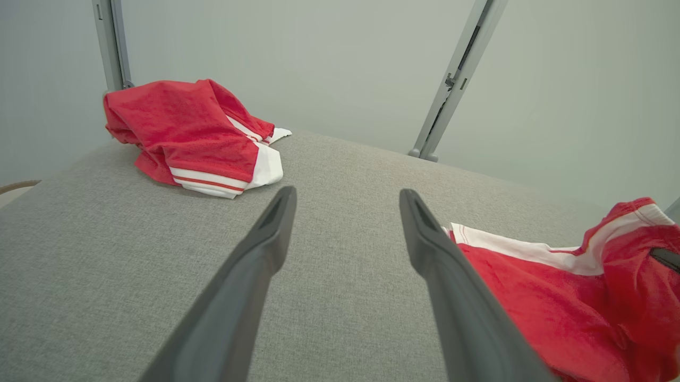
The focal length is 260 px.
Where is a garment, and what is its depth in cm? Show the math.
Pixel: (202, 139)
Opposite edges: (180, 185), (207, 79)
Size in the image = √((207 - 180)² + (185 - 79)²) = 109 px
True size ≈ 12.2 cm
Depth = focal length × true size / size in the image = 260 × 12.2 / 109 = 29.1 cm
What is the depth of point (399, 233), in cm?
31.0
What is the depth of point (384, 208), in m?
0.343
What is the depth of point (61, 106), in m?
0.568
